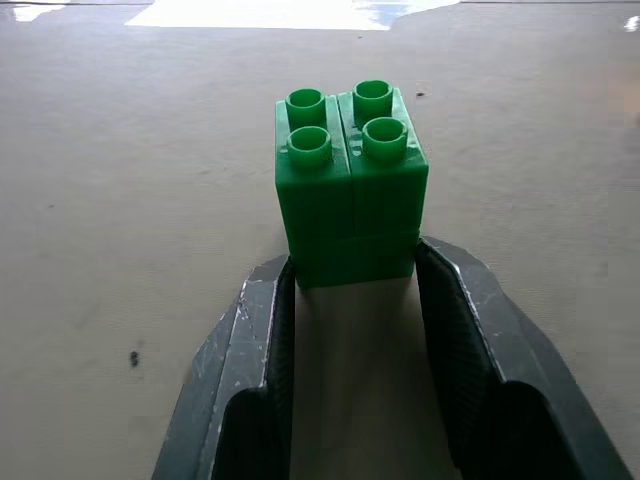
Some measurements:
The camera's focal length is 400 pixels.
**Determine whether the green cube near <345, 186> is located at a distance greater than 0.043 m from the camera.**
Yes.

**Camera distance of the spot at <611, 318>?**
0.09 m or so.

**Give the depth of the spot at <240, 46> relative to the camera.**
Estimated at 0.22 m.

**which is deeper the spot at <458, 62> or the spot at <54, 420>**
The spot at <458, 62> is the more distant one.

